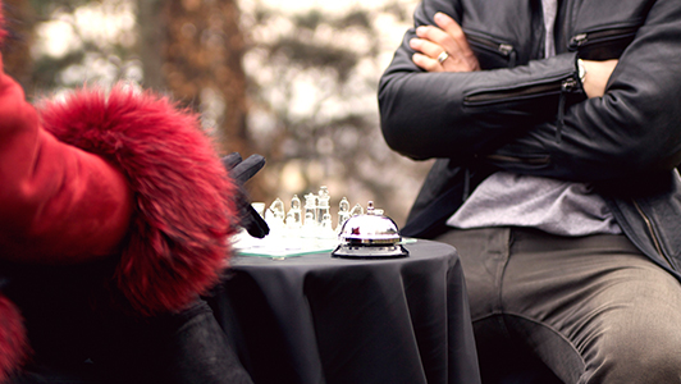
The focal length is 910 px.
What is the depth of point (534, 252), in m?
1.212
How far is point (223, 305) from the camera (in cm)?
93.2
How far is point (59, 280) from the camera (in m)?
0.822
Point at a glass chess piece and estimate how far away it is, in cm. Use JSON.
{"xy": [310, 215], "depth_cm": 115.5}
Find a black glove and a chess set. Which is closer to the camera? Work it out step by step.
Black glove: pixel (242, 195), depth ≈ 94.2 cm
Chess set: pixel (298, 225), depth ≈ 112.8 cm
Compare the depths: 94.2 < 112.8
Answer: black glove
